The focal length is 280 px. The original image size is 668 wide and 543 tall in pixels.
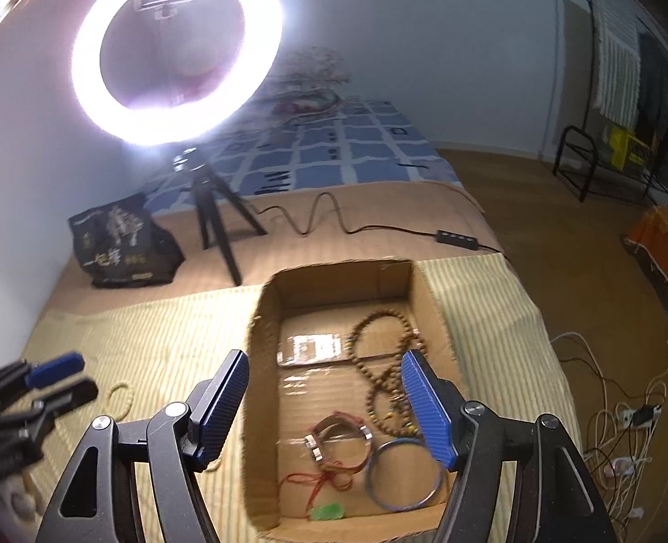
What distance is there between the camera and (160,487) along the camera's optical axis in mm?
39

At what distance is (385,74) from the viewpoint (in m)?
1.211

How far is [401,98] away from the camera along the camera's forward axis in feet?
4.305

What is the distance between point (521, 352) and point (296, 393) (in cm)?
26.1

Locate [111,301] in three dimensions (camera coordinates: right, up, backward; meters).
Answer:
(-0.403, -0.050, -0.383)

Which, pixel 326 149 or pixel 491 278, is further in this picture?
pixel 326 149

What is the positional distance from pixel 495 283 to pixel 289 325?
0.908 feet

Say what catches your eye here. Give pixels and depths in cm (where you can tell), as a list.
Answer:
- pale bead bracelet (119,399)
- box (259,388): 23.0 cm
- blue bangle (378,491)
- green pendant (327,509): 17.2 cm
- red bracelet (341,446)
- bead necklace (378,370)

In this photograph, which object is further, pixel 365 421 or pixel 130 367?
pixel 130 367

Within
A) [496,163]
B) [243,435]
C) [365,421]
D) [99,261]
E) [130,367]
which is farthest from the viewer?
[496,163]

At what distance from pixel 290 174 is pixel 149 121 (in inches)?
16.74

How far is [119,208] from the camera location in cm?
33.7

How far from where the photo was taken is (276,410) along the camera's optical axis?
0.796ft

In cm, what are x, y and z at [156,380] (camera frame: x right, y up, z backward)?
(-22.2, -13.4, -27.5)

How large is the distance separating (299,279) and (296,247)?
0.440 ft

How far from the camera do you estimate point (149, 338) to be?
0.320m

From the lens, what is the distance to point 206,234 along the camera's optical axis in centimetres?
44.0

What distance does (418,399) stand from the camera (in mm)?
90
